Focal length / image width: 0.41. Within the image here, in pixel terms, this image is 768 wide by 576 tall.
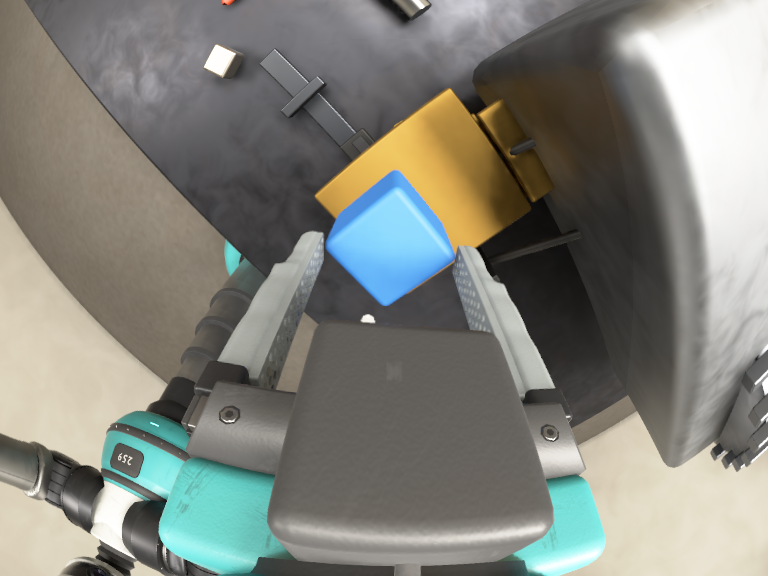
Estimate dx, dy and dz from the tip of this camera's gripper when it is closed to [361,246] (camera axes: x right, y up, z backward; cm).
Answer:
(-1.4, 0.1, 1.2)

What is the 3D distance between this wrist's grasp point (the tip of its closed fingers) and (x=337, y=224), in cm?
3.3

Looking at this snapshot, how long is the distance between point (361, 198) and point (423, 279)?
0.195 ft

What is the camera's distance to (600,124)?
0.140m

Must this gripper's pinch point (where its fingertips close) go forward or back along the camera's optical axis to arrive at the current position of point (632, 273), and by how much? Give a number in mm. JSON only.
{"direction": "forward", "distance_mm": 60}

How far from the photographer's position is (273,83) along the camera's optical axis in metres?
0.389

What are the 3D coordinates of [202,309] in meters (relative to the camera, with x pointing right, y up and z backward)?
(-1.032, -0.122, -1.600)

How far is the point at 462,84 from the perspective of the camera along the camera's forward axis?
1.277 feet

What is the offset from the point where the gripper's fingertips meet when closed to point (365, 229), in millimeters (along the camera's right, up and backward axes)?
(-12, 9, 17)

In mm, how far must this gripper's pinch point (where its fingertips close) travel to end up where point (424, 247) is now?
21

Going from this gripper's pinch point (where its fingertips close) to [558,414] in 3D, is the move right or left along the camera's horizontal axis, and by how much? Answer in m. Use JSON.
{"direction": "right", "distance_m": 0.037}

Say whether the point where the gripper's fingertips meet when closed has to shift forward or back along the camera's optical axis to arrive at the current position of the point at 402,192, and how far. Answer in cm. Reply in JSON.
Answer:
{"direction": "back", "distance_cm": 2.6}

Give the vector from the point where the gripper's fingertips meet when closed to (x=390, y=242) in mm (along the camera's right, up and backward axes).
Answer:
(0, 3, 14)

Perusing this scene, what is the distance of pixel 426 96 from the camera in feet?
1.319

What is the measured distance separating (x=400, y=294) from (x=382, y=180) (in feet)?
0.217

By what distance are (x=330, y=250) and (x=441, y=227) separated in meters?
0.065

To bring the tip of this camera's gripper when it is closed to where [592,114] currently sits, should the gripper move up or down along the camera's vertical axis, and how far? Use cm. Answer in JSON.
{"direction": "up", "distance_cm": 8.4}

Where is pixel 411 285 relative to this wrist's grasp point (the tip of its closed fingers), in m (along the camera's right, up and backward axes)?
(0.011, -0.018, 0.001)

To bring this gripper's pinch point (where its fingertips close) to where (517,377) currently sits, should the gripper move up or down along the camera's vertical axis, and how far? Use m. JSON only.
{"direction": "down", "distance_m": 0.046}

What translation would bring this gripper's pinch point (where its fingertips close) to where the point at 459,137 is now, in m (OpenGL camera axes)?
(0.071, 0.129, -0.116)
